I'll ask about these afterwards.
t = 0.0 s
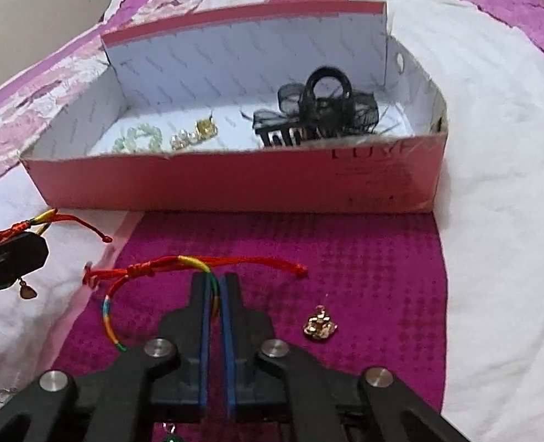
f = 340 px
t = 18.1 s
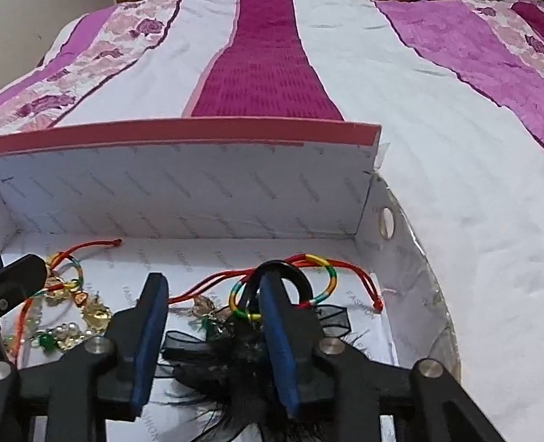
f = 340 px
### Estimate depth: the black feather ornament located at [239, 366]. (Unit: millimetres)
roughly 116 millimetres

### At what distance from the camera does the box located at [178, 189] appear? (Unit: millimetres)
roughly 200 millimetres

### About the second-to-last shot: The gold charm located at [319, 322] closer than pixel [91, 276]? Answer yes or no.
yes

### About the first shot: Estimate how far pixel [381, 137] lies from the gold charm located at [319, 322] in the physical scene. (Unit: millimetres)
roughly 87 millimetres

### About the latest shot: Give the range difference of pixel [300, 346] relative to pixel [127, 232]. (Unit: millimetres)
roughly -137 millimetres

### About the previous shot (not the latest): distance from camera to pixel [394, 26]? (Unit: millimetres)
roughly 409 millimetres

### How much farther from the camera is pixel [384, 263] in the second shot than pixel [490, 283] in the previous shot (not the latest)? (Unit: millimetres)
45 millimetres

